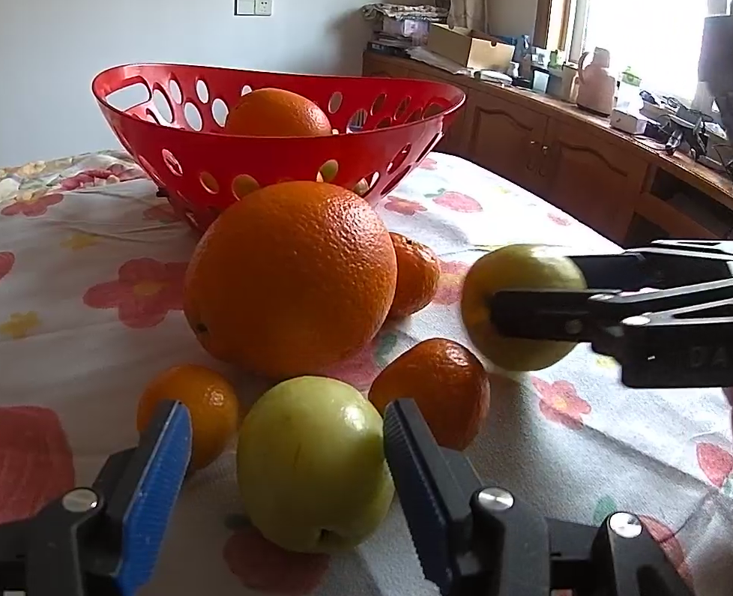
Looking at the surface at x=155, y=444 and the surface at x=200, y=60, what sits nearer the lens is the surface at x=155, y=444.
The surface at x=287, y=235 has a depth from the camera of six inches.
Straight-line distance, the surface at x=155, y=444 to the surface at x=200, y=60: eighty-one inches.
